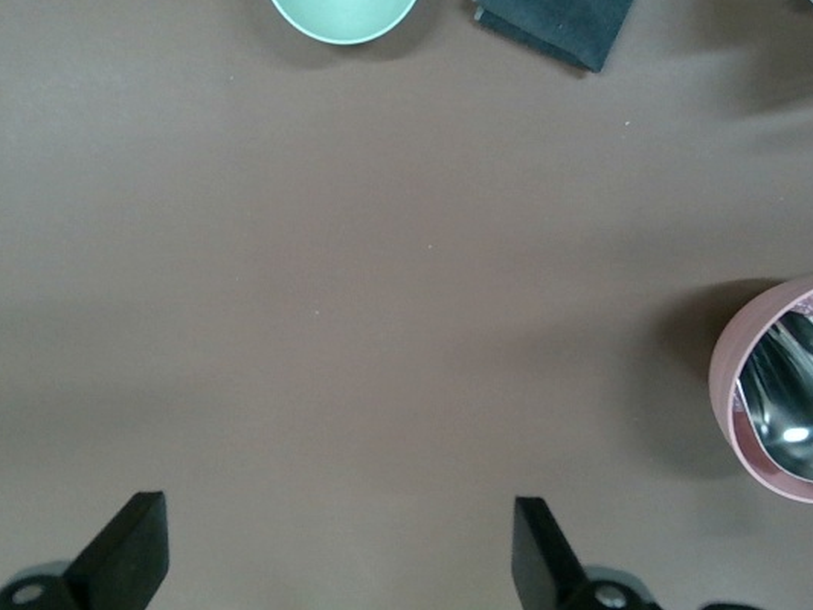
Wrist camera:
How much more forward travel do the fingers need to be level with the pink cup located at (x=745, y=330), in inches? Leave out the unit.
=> 12.0
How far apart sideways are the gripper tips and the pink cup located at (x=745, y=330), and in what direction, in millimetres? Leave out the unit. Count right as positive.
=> 302
